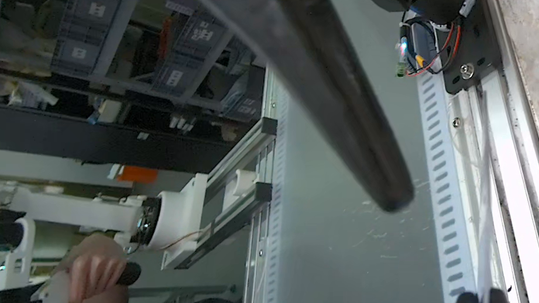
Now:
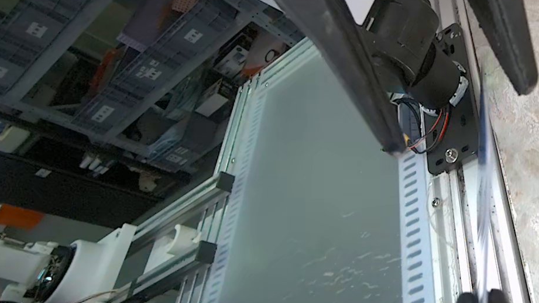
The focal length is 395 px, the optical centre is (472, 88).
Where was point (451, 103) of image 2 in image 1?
[462, 14]
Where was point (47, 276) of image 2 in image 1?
[145, 224]
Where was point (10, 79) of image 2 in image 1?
[91, 58]
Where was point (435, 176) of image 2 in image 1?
[454, 95]
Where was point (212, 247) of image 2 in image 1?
[268, 186]
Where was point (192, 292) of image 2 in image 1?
[260, 226]
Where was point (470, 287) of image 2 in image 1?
[498, 206]
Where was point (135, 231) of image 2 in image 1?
[207, 178]
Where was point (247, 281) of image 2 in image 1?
[300, 214]
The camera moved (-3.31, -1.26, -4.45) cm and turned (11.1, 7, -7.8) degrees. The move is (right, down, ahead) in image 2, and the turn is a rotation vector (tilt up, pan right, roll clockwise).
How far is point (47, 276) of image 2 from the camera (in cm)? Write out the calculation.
In image 1: (145, 224)
Lens distortion: small, but non-square pixels can throw off triangulation
Depth by eye ≈ 69.9 cm
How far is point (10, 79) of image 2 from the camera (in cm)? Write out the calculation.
In image 1: (91, 58)
Lens distortion: small
Without the rotation = (91, 58) rotated by (-11.1, -7, 7.8) degrees = (-7, 74)
Shift in x = -7 − 10 = -17 px
Pixels from centre = -7 − 472 = -479 px
Depth = (focal length × move right − pixels from centre × move ahead) / shift = (395 × (-3.31) − (-479) × (-4.45)) / (-17) = (-1307.45 − 2131.55) / (-17) = -3439 / (-17) = 202.3 cm
